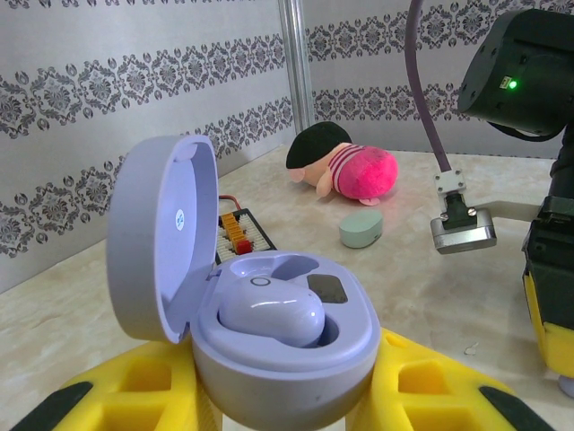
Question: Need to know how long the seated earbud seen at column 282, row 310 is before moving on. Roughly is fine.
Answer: about 2 cm

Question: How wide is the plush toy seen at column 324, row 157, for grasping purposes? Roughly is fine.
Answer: about 8 cm

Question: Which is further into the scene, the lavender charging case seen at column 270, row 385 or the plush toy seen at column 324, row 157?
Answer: the plush toy

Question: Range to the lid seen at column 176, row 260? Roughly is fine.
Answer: about 10 cm

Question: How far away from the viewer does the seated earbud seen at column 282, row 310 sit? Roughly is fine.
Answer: about 7 cm

